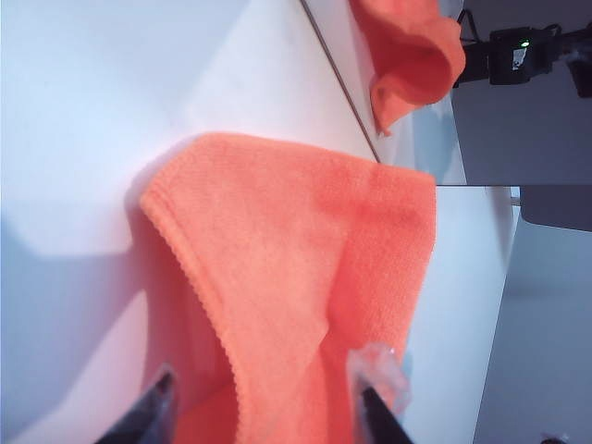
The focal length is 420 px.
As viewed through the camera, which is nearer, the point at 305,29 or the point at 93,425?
the point at 93,425

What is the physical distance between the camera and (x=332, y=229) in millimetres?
245

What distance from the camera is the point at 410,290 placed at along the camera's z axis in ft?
0.813

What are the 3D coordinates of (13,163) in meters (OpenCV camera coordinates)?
(-0.079, -0.016, 0.115)

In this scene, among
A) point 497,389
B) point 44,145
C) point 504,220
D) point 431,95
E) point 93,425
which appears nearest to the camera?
point 44,145

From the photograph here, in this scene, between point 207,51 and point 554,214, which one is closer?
point 207,51

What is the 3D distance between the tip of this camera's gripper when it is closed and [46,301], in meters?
0.077

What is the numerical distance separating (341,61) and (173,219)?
16.2 cm

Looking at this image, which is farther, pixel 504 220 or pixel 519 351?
pixel 519 351

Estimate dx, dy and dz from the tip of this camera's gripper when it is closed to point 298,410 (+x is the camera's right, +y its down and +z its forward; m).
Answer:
(0.006, 0.067, 0.142)

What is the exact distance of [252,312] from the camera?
195 mm

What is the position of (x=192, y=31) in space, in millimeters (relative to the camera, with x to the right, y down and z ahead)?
(-42, -72, 159)

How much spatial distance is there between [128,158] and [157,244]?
3.4cm

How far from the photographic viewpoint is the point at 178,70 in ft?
0.512

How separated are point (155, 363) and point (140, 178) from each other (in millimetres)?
73

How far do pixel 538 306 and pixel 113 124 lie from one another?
4.533 ft

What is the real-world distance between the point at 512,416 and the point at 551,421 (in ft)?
0.312

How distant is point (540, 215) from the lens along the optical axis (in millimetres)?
1010

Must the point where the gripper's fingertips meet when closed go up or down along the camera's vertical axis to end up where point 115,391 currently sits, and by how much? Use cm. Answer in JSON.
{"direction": "down", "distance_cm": 2.3}

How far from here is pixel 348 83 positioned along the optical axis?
0.266 metres

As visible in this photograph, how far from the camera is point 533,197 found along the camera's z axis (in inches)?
37.45

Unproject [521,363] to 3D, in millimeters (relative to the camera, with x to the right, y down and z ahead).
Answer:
(626, 406, 1216)

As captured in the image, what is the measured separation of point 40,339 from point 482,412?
1333 millimetres

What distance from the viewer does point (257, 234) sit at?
20.1 cm

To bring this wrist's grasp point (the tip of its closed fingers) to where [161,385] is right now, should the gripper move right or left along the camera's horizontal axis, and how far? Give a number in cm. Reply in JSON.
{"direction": "left", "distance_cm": 2.1}

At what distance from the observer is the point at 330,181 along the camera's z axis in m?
0.230

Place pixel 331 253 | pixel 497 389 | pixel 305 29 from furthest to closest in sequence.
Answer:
pixel 497 389, pixel 331 253, pixel 305 29
